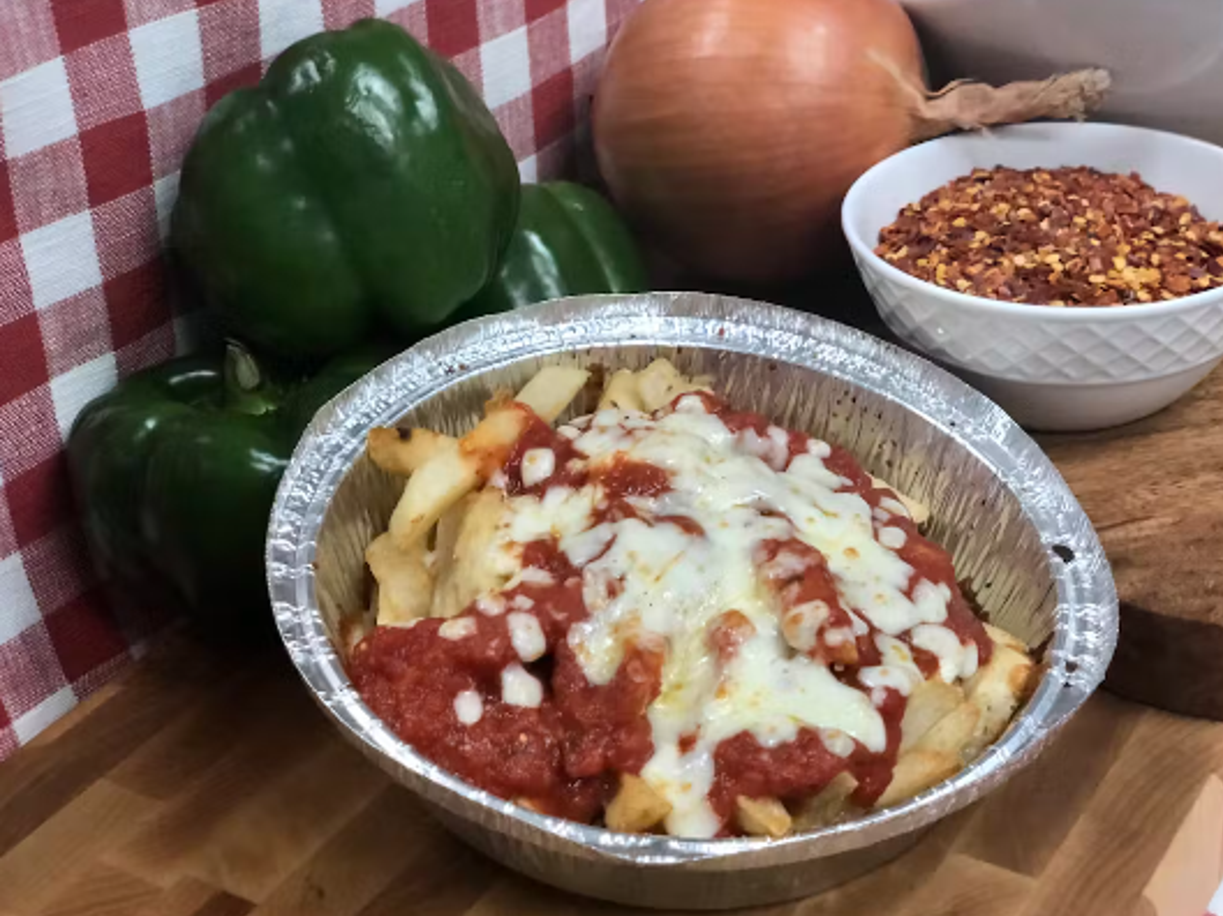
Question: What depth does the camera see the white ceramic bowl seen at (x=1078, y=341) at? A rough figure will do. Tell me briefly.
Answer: Maybe 53 cm.

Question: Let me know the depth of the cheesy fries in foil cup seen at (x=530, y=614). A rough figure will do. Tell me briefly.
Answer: The cheesy fries in foil cup seen at (x=530, y=614) sits about 44 cm away.

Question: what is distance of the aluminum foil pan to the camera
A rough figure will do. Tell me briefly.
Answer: About 52 cm.

